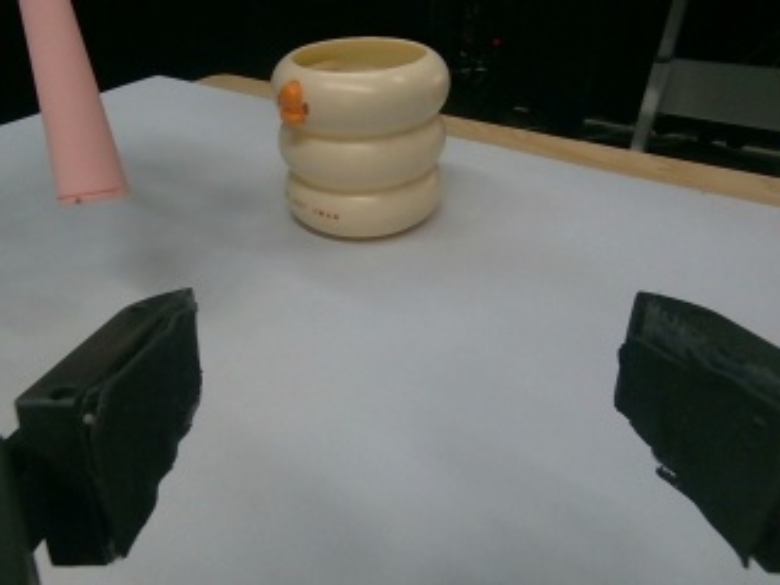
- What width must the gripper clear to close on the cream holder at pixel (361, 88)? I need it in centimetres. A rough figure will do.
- 10cm
